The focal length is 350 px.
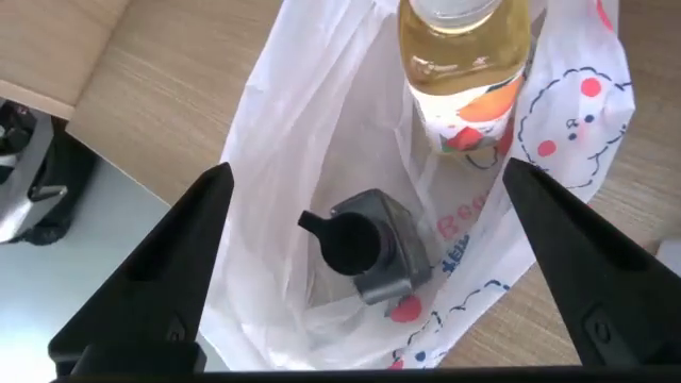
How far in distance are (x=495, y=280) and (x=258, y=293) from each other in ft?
0.534

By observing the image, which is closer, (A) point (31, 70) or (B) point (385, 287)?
(B) point (385, 287)

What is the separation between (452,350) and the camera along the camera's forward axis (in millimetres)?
255

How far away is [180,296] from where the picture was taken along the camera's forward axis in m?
0.083

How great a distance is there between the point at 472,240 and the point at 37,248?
1946 mm

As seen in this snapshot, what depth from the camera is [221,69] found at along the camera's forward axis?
1.308 ft

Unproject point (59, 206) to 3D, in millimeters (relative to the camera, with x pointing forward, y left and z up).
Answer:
(1417, 1161, -70)

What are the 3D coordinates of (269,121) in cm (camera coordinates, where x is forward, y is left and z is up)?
(23.9, 4.8, 4.7)

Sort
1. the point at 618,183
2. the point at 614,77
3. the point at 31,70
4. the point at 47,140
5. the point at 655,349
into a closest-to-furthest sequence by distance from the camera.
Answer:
the point at 655,349, the point at 614,77, the point at 618,183, the point at 31,70, the point at 47,140

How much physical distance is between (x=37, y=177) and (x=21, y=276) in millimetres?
546

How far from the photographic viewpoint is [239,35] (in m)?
0.402

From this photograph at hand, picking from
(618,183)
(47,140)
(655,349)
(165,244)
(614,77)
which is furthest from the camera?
(47,140)

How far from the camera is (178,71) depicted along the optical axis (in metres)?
0.423

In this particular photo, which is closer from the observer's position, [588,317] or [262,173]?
[588,317]

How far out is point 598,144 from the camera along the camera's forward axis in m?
0.197

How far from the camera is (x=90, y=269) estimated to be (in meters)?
1.400

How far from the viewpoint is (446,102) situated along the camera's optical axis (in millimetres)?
183

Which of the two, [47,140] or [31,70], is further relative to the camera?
[47,140]

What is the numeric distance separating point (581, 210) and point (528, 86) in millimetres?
170

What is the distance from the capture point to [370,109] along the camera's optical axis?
30.7 cm

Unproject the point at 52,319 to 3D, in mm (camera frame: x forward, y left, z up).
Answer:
(1400, 1174, -530)

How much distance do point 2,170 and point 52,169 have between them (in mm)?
227

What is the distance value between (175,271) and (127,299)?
1.2 cm
